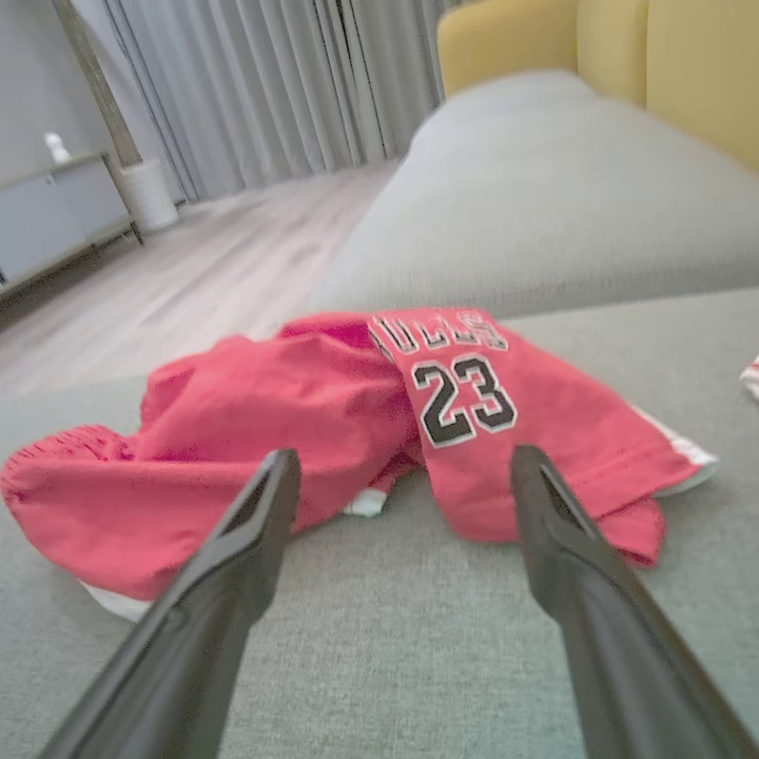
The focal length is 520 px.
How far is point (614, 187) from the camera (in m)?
0.589
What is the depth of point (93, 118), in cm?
294.2
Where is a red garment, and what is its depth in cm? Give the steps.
Pixel: (117, 499)
Edges: (1, 474), (652, 426)
Size in the image = √((652 - 1)² + (474 - 426)²) = 653 px
Actual size ≈ 26.5 cm
Distance = focal length · actual size / size in the image = 520 · 26.5 / 653 = 21.1 cm
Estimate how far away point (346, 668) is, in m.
0.168
